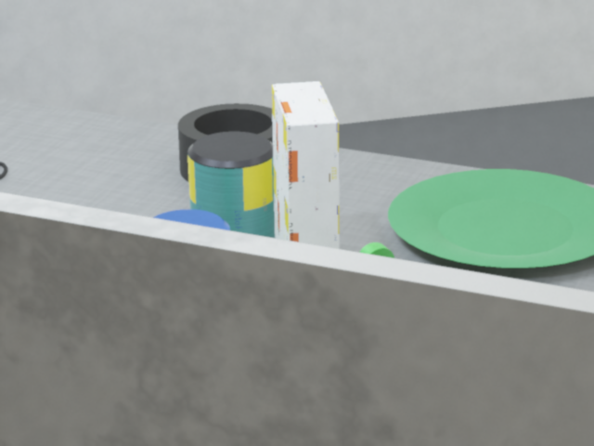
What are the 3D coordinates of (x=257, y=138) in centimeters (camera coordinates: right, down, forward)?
(-3.3, -7.1, 145.4)

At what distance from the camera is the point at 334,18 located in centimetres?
392.4

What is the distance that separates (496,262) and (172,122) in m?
2.53

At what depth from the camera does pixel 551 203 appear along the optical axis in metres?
1.58

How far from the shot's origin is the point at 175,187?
5.378ft

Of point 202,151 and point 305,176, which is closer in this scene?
point 305,176

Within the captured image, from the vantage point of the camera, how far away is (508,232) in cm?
152.8

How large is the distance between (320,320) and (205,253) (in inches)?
2.60

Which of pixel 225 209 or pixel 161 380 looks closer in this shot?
pixel 161 380

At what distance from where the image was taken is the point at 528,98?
4136 millimetres

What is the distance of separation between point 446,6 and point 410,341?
3223 mm

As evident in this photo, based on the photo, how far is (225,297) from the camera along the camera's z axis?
2.801ft

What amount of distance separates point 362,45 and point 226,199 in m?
2.59

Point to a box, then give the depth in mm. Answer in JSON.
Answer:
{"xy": [305, 164], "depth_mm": 1309}

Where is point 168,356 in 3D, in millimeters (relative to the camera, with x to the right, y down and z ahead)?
(-66, 68, 883)

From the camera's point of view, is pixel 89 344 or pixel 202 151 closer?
pixel 89 344

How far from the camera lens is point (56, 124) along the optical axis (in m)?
1.79

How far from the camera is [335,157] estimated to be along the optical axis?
131.0 centimetres
